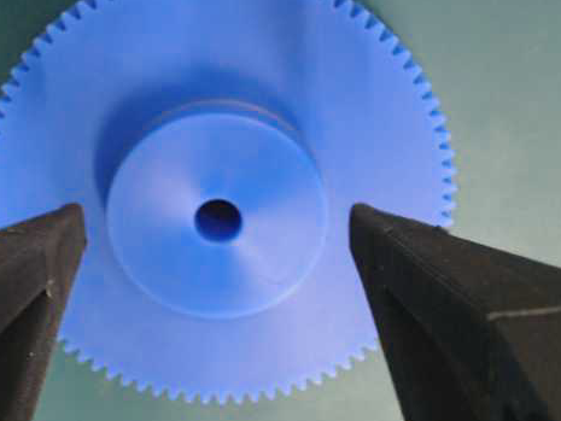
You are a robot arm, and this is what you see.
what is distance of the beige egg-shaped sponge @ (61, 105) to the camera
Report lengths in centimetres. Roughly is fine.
I can't answer that: there isn't a beige egg-shaped sponge in the photo.

What's the range from the camera to pixel (290, 310) in centimetres? Roughly is fine.
Around 23 centimetres.

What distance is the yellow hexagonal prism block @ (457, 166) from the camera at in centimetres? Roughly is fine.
No yellow hexagonal prism block in view, so I can't say.

depth of the large gear @ (174, 81)
Report lengths in centimetres. Roughly is fine.
Around 20 centimetres.

